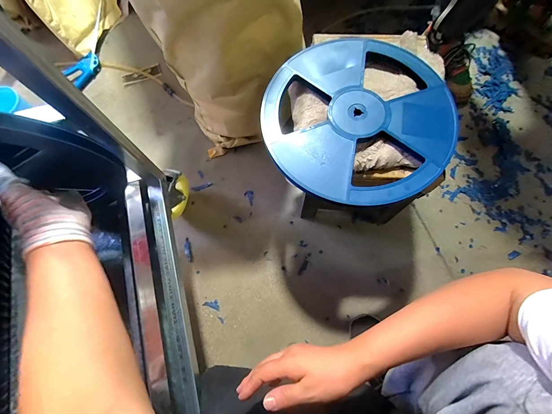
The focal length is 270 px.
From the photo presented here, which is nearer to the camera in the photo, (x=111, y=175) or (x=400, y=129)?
(x=400, y=129)

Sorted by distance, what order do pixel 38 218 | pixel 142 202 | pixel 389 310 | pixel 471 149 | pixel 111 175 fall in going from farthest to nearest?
pixel 471 149 > pixel 389 310 > pixel 142 202 > pixel 111 175 > pixel 38 218

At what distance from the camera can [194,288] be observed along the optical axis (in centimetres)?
67.7

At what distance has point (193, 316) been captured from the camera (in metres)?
0.654

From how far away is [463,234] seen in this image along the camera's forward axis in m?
0.692

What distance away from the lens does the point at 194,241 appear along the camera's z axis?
0.714 metres

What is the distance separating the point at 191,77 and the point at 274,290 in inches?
21.24

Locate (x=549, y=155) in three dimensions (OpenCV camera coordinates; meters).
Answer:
(0.751, -0.142, 0.739)

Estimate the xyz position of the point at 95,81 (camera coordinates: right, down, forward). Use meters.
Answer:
(-0.573, -0.397, 0.856)

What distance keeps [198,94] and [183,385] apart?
0.612 m

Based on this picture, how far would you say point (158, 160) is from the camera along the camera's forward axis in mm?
768

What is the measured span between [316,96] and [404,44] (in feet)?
0.672

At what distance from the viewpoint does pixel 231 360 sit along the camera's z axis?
626 millimetres

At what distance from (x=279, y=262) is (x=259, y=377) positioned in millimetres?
378

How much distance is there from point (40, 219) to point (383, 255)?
677 mm

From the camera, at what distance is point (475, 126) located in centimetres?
78.2

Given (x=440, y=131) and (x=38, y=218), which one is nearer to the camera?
(x=38, y=218)

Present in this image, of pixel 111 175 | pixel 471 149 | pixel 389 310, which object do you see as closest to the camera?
pixel 111 175

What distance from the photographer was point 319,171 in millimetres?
434

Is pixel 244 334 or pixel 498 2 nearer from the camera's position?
pixel 244 334

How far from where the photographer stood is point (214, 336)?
644mm

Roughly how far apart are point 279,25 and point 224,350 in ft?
2.350

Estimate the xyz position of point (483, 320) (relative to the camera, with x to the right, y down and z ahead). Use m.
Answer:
(0.226, 0.124, 0.293)
